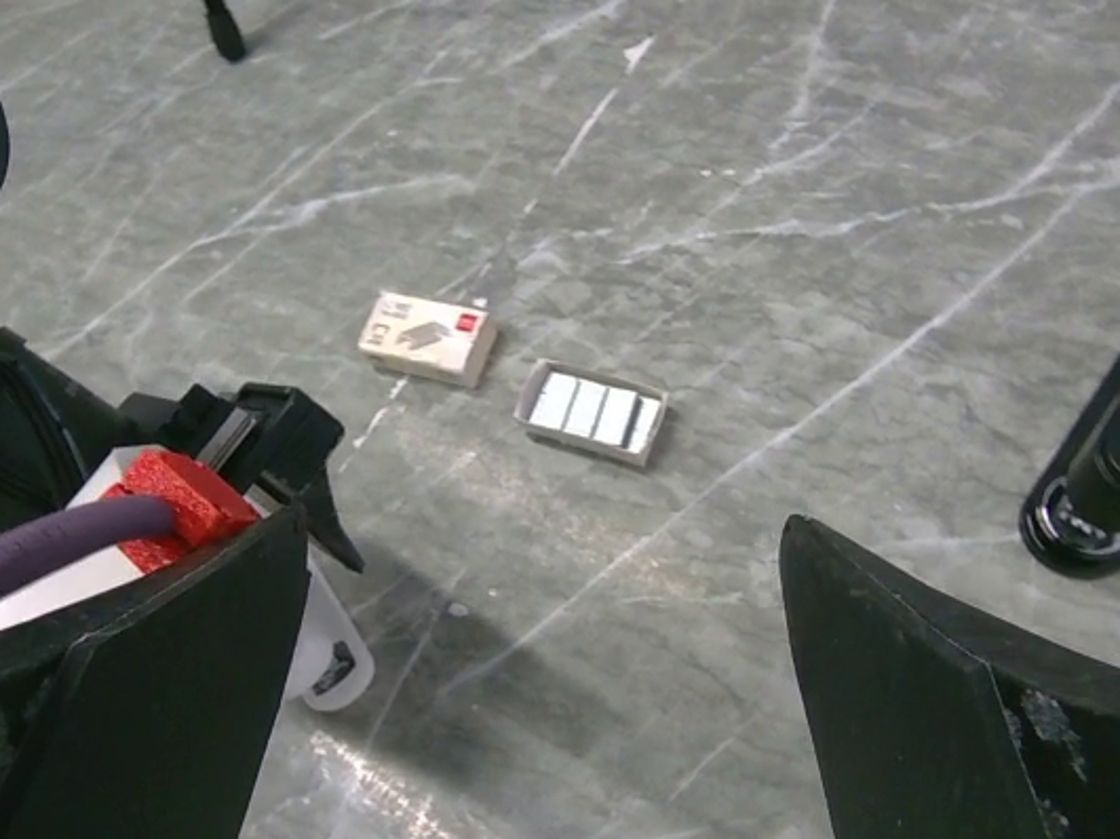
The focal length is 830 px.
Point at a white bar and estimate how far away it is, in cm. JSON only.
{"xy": [612, 426], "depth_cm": 33.8}
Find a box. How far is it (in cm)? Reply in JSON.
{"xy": [431, 340], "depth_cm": 36.3}
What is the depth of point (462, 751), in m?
0.305
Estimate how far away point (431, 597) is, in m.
0.332
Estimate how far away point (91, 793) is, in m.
0.084
